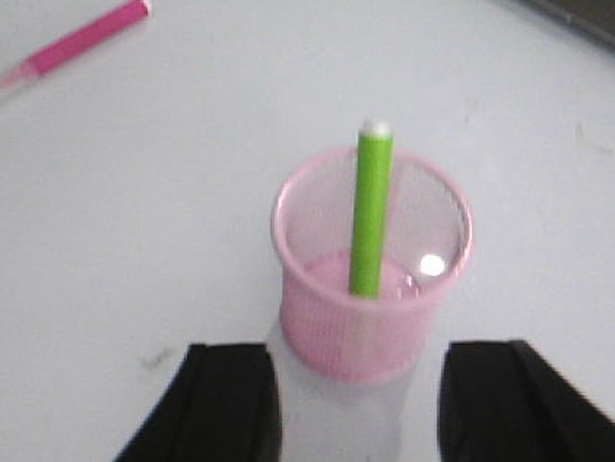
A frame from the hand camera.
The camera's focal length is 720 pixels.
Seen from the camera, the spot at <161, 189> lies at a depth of 44.1 centimetres.
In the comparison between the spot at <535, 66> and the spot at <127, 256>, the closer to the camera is the spot at <127, 256>.
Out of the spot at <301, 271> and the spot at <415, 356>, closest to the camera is the spot at <301, 271>.
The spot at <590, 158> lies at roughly 46.4 centimetres from the camera.
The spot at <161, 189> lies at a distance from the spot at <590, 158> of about 27.6 centimetres.
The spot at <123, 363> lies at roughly 38.1 centimetres from the camera.
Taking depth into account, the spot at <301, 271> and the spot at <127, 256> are 15.4 centimetres apart.
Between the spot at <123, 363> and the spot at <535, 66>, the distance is 34.4 centimetres.
